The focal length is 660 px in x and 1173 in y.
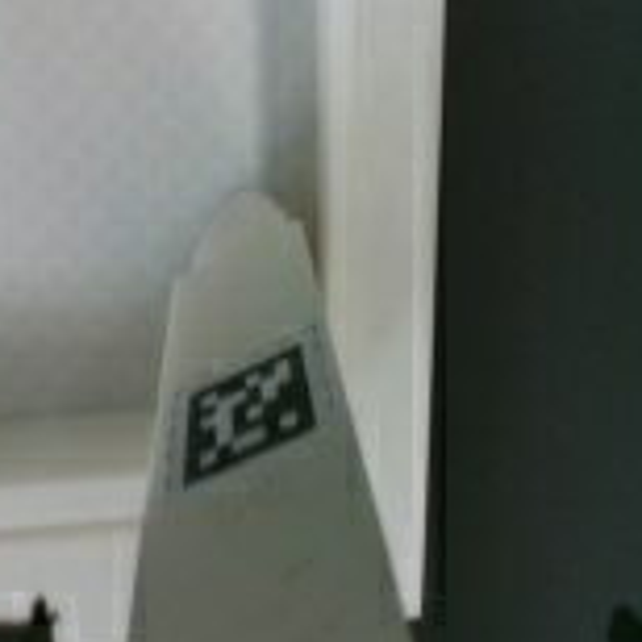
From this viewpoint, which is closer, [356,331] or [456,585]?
[356,331]

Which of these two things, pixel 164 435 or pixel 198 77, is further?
pixel 198 77

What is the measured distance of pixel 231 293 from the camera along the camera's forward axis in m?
0.137

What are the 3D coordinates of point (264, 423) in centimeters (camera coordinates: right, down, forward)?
(-0.9, 0.9, 10.0)

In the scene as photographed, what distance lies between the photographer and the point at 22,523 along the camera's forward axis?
0.526 ft

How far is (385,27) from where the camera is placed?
0.503 feet

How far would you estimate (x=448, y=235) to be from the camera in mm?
193

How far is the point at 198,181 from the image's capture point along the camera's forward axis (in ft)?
0.584

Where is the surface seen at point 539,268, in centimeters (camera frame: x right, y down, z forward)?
(6.4, -0.9, 19.8)

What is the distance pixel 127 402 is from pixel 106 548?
2.8cm

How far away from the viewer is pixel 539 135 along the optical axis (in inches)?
7.54

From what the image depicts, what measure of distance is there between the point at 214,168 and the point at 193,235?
12 mm

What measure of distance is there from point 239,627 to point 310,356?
0.136ft

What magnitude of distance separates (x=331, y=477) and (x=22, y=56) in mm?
122

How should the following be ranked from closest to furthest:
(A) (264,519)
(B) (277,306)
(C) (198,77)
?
1. (A) (264,519)
2. (B) (277,306)
3. (C) (198,77)

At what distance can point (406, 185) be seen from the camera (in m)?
0.160

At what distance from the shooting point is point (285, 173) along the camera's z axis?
7.12 inches

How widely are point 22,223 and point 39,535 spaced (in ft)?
0.156

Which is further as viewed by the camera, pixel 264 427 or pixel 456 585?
pixel 456 585

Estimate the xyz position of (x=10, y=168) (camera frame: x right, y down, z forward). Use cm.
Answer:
(-8.2, -2.3, 17.1)

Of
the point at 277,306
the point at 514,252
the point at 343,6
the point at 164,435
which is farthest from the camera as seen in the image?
the point at 514,252

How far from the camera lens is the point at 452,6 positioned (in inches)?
7.16

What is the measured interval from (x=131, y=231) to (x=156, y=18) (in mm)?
33
